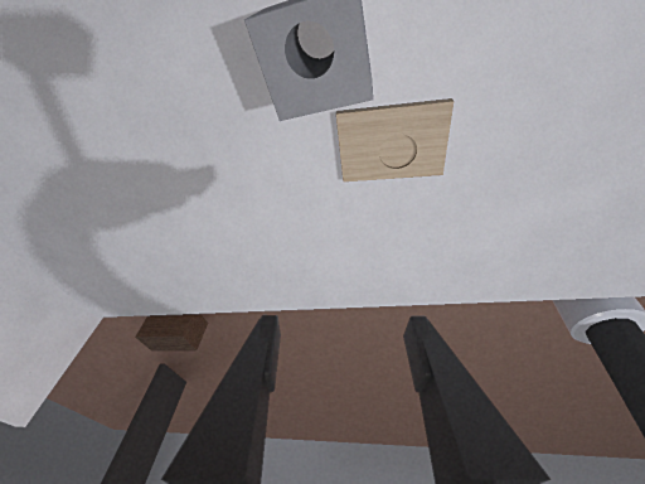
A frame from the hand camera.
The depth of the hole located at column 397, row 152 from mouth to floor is 0.4 centimeters.
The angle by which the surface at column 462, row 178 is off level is 0 degrees.
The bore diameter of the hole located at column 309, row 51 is 3.2 centimeters.
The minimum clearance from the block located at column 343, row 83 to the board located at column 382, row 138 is 2.1 centimeters.
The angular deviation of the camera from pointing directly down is 44 degrees.
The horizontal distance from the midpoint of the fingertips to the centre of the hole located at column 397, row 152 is 5.2 centimeters.
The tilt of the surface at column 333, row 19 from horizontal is 0 degrees.
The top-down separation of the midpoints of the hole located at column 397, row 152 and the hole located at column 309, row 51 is 11.8 centimeters.
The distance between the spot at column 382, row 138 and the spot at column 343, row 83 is 8.4 centimeters.
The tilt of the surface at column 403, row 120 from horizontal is 0 degrees.
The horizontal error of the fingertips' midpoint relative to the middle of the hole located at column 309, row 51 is 7.1 centimeters.
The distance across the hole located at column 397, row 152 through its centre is 3.5 centimeters.
